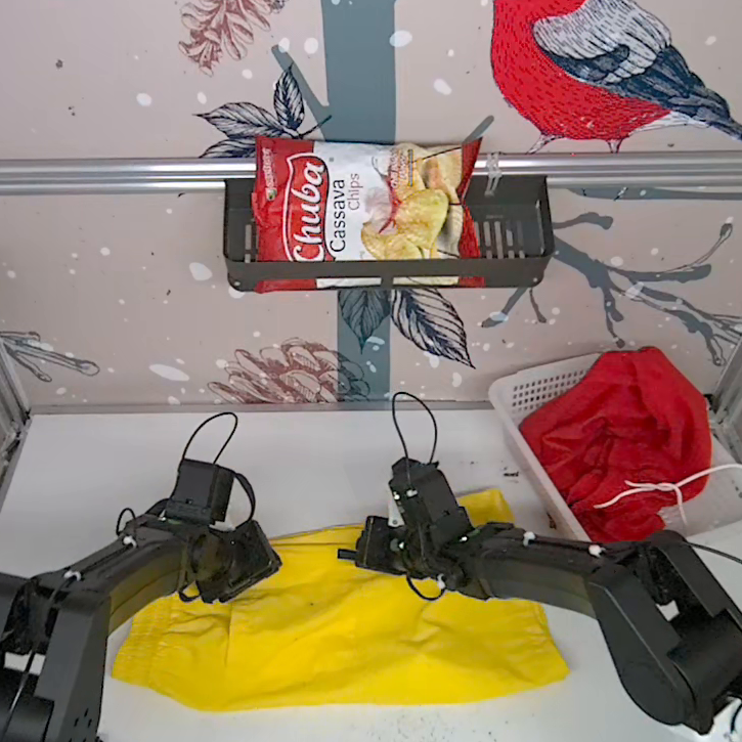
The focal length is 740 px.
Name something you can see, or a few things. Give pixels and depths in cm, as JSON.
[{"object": "white perforated plastic basket", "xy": [520, 389], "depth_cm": 115.4}]
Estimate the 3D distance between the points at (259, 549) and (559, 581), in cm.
36.8
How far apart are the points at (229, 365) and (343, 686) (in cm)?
58.6
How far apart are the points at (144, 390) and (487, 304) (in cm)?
58.6
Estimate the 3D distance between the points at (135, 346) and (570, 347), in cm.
71.3
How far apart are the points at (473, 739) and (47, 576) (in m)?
0.556
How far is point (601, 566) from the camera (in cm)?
60.2
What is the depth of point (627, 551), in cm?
60.8
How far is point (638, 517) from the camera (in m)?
1.036
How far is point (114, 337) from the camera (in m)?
1.189
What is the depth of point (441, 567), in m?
0.783
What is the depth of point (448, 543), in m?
0.820
